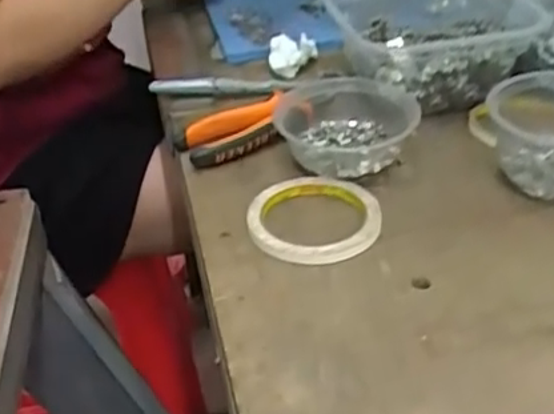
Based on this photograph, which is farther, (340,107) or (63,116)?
(63,116)

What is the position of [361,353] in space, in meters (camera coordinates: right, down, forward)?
(0.051, 0.088, 0.448)

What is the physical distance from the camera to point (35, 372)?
2.654 ft

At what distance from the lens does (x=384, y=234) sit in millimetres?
553

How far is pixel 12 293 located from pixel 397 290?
0.29 meters

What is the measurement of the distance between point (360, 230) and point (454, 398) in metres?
0.15

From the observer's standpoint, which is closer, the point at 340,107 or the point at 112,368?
the point at 340,107

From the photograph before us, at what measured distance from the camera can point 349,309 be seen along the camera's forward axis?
1.600 feet

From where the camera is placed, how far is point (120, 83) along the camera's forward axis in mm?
958

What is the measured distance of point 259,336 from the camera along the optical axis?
475 millimetres

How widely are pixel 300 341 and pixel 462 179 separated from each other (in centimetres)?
20.7

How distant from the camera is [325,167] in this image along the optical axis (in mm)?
595

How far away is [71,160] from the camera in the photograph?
0.95 meters

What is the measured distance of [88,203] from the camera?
0.92 m

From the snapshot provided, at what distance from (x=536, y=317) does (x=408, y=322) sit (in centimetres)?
8.0

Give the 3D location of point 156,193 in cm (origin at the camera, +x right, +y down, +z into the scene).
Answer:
(-13.8, -1.4, 87.1)

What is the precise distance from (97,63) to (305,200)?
462mm

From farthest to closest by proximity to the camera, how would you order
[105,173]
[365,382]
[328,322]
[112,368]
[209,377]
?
[209,377], [105,173], [112,368], [328,322], [365,382]

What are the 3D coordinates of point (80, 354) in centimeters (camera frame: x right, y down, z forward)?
(-20.5, 15.5, 77.9)

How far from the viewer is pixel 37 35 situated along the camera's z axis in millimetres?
811

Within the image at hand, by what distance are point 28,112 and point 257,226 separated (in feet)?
1.59

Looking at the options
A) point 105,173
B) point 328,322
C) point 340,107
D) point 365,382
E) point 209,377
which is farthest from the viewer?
point 209,377

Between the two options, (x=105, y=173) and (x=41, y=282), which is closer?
(x=41, y=282)
